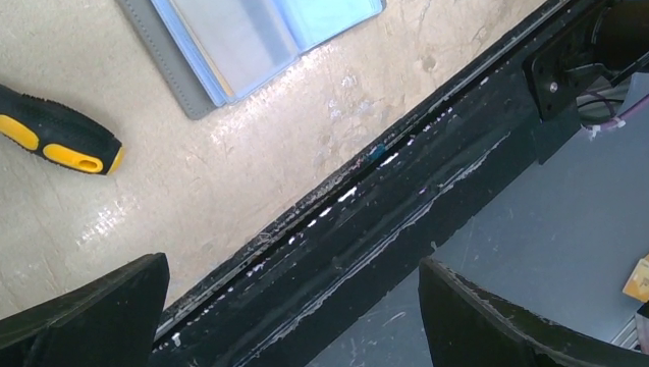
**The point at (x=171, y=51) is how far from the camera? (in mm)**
Depth: 255 millimetres.

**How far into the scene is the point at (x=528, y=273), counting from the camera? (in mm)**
That's 499 millimetres.

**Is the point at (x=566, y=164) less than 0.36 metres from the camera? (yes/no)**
No

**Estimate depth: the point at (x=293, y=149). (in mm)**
Looks like 319 millimetres.

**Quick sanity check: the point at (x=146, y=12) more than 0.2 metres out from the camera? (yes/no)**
Yes

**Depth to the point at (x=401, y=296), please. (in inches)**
It's roughly 16.2 inches from the lens.

